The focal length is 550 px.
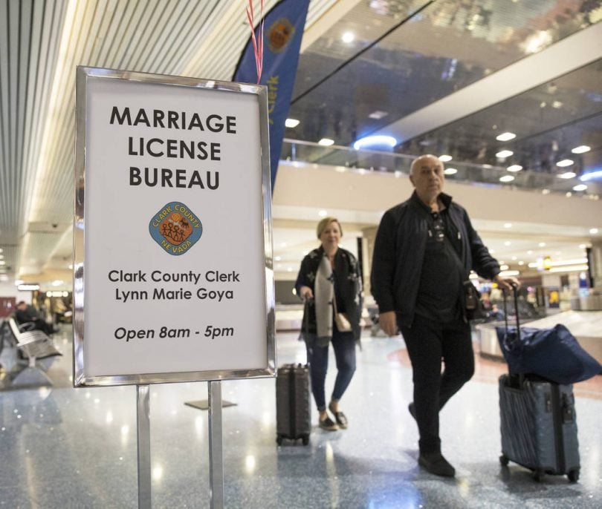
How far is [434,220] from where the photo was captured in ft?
9.93

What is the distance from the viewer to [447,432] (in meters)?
3.68

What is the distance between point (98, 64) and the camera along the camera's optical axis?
6879 mm

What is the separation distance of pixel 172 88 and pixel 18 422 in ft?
13.4

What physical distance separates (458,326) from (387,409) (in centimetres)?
188

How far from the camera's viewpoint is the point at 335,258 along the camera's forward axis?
13.4 ft

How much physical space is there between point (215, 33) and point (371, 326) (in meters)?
11.5

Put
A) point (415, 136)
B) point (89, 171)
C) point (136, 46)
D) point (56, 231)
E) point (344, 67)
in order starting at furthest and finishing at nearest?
point (56, 231)
point (415, 136)
point (344, 67)
point (136, 46)
point (89, 171)

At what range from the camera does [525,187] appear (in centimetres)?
1741

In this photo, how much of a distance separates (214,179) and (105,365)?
545 millimetres

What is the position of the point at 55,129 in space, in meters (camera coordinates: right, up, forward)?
(-4.15, 2.11, 9.26)

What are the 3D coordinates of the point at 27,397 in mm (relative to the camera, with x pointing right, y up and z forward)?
(-2947, -1543, 5914)

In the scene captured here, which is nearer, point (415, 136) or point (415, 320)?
point (415, 320)

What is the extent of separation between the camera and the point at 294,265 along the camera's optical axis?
33688mm

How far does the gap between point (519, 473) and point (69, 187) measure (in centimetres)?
1249

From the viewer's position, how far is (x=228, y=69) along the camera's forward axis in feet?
24.4

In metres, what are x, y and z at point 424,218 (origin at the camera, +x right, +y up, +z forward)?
(0.68, 0.20, 3.00)

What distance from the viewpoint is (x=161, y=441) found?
3629mm

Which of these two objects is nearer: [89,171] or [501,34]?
[89,171]

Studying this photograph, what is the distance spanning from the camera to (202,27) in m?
5.98

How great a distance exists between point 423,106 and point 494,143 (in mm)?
3906

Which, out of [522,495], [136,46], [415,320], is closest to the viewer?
[522,495]

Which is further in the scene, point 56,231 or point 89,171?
point 56,231
